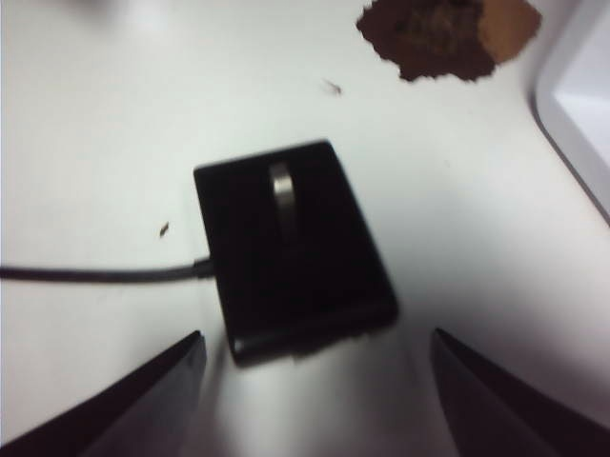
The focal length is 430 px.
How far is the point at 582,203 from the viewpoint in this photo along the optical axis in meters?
0.169

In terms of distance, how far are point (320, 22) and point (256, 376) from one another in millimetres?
171

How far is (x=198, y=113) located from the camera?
0.184 meters

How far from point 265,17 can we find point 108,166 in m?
0.109

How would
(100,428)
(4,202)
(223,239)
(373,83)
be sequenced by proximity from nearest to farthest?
(100,428)
(223,239)
(4,202)
(373,83)

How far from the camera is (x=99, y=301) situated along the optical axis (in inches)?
5.60

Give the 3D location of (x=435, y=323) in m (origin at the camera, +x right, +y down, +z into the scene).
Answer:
(0.042, 0.032, 0.145)

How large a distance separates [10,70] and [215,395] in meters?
0.170

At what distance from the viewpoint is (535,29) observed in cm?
22.1

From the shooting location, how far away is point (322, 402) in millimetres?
132

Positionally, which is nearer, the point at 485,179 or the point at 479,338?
the point at 479,338

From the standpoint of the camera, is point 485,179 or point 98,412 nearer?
point 98,412

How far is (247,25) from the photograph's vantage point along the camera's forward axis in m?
0.213

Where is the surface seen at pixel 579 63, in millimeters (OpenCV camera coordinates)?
(99, -61, 160)

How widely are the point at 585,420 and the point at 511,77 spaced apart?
0.573 feet

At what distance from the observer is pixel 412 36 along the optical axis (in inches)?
8.42

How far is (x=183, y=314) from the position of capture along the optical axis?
5.58 inches

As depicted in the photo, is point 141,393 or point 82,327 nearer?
point 141,393

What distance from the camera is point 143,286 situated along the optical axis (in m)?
0.145

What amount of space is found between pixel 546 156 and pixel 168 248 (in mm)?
154

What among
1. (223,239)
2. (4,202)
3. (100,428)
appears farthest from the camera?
(4,202)

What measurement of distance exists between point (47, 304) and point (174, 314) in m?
0.041

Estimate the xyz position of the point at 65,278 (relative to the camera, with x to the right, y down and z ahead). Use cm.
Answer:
(-8.1, 1.7, 14.3)
